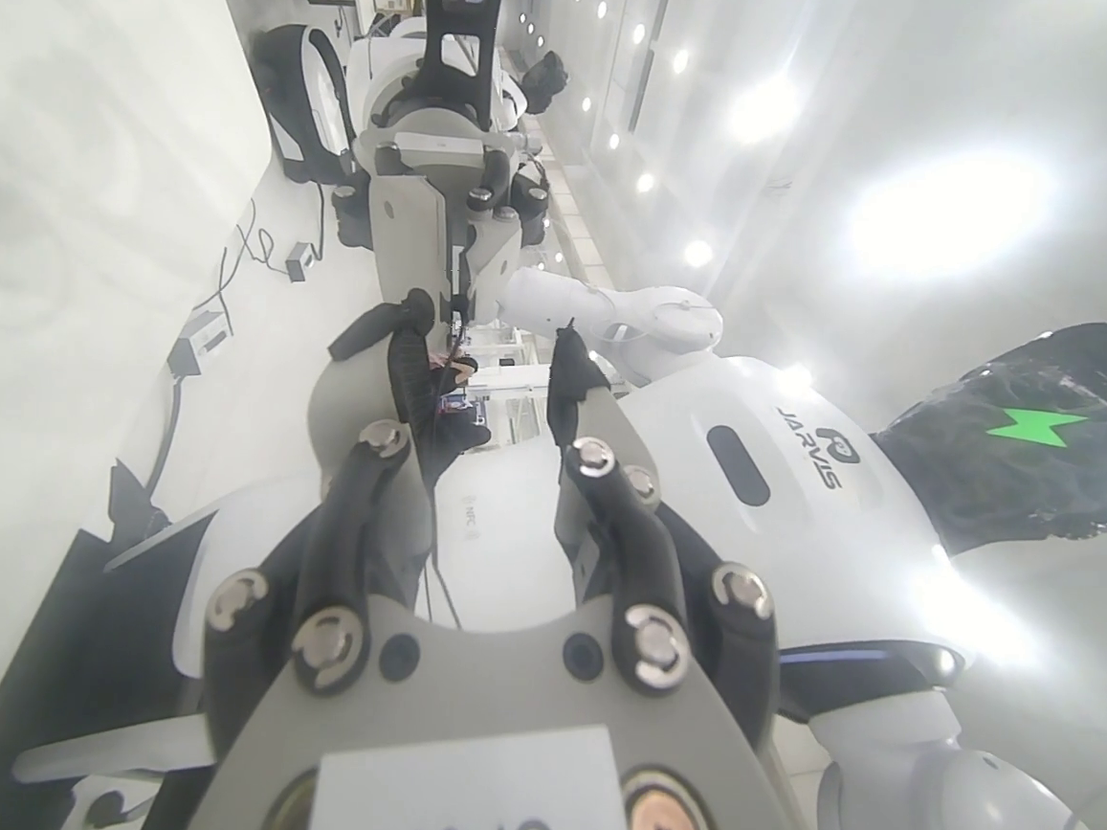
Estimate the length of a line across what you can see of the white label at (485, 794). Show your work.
Actual size: about 3.3 cm
Endpoints: (316, 794), (620, 794)
Size in the image = 620 - 316 = 304 px
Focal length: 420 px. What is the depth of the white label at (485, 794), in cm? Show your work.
Depth = focal length * actual size / size in the image = 420 * 3.3 / 304 = 4.6 cm
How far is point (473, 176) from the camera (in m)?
0.176
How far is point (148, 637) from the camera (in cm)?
43.3
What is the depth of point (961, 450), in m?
0.404
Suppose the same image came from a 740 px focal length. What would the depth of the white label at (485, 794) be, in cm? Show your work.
Depth = focal length * actual size / size in the image = 740 * 3.3 / 304 = 8.0 cm
